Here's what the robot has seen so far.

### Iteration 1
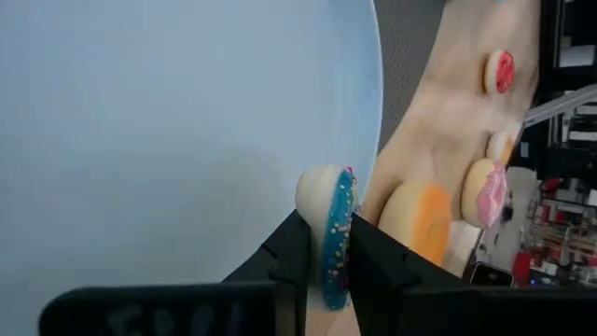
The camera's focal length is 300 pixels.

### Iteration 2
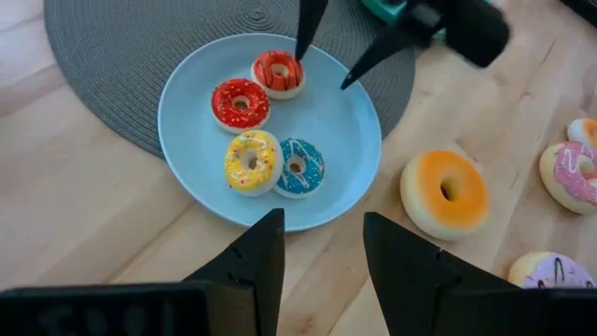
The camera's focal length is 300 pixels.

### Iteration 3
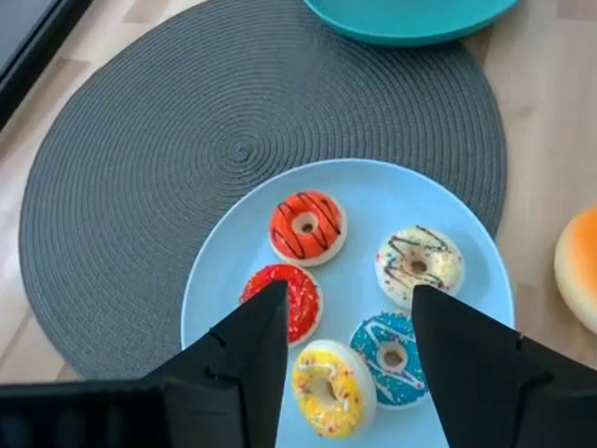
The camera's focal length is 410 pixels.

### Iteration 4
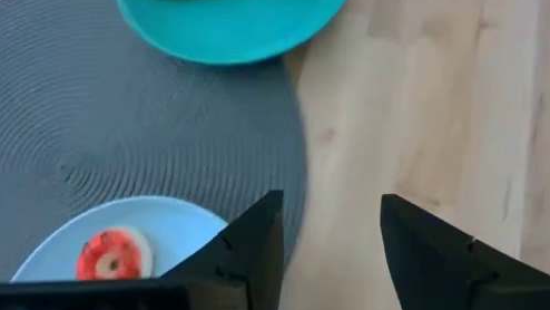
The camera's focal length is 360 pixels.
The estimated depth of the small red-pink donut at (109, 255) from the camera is 247 mm.
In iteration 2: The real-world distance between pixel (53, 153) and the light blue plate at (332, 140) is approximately 218 mm.
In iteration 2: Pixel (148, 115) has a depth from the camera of 246 mm.
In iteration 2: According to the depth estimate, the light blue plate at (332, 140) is 277 mm from the camera.
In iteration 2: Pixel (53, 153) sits 218 mm from the camera.
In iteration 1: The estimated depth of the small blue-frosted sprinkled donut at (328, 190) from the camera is 86 mm.
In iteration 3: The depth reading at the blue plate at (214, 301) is 256 mm.
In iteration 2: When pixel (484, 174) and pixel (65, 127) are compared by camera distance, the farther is pixel (484, 174).
